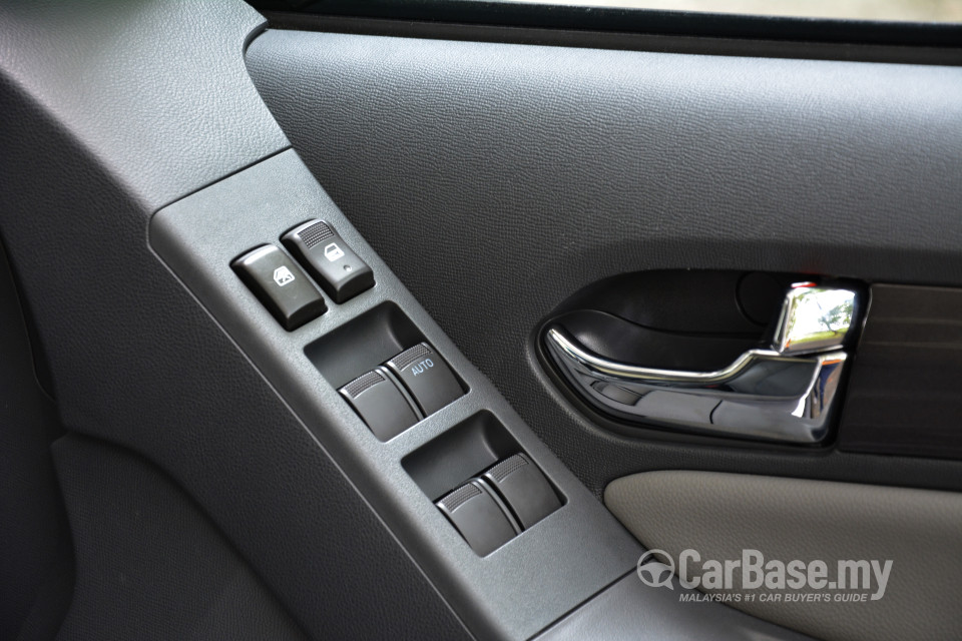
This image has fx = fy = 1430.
**Before I do anything, I need to know how wide the power window switch at <329, 259> is. Answer in a sentence.**
The real width of the power window switch at <329, 259> is roughly 18 mm.

**Length of the power window switch at <329, 259> (longest side)? Answer in a sentence.**
The true length of the power window switch at <329, 259>, not its pixel size, is 36 mm.

**From this vantage point, how far off is the power window switch at <329, 259>? Answer in a sentence.**
Along the camera's viewing axis, the power window switch at <329, 259> is 560 mm out.

